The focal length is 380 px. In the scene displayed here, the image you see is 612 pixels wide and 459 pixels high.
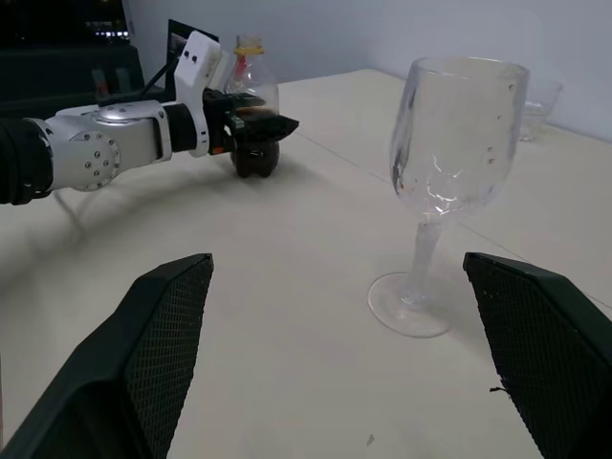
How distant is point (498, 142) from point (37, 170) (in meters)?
0.316

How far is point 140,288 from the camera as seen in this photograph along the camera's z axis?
2.96 inches

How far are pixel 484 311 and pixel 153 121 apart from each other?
337mm

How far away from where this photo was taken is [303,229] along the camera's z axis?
0.363m

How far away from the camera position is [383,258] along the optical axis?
0.332 metres

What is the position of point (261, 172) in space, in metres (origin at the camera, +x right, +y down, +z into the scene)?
(-0.046, -0.064, 0.443)

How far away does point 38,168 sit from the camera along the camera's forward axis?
28.6 centimetres

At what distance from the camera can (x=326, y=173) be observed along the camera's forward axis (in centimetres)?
46.2

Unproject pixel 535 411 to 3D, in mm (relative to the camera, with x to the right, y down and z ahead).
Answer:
(46, 36, 73)

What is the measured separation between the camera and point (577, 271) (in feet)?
1.076

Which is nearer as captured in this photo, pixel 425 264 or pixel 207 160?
pixel 425 264

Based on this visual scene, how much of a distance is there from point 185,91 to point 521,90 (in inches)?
11.25

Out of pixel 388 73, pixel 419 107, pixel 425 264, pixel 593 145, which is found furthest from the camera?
pixel 388 73

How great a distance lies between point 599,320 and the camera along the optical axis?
66 mm

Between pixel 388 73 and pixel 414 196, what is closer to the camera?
pixel 414 196

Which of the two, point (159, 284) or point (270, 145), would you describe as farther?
point (270, 145)

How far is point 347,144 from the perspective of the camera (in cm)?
53.7

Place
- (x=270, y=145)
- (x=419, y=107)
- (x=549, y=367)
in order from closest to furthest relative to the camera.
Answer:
(x=549, y=367), (x=419, y=107), (x=270, y=145)

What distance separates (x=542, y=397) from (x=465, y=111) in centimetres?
14.4

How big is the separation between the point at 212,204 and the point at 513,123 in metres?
0.289

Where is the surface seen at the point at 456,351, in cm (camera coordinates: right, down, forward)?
(10.6, 8.5, 25.5)

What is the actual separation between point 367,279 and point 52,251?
273 millimetres

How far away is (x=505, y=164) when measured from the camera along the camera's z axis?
0.652 ft
